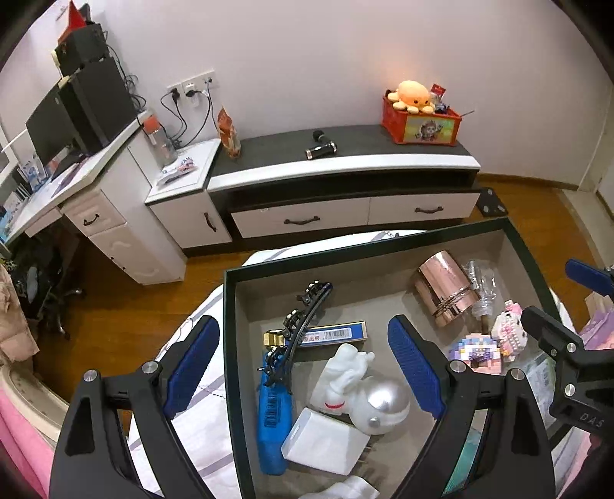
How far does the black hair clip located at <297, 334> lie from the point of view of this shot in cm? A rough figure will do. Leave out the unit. 17
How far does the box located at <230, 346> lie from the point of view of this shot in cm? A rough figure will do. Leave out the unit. 15
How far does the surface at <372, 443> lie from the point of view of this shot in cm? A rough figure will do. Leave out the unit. 13
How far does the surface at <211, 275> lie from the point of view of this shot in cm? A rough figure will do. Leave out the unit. 111
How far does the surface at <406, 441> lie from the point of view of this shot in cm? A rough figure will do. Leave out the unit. 13
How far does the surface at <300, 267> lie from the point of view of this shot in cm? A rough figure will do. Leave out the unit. 18
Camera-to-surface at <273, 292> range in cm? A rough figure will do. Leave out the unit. 20
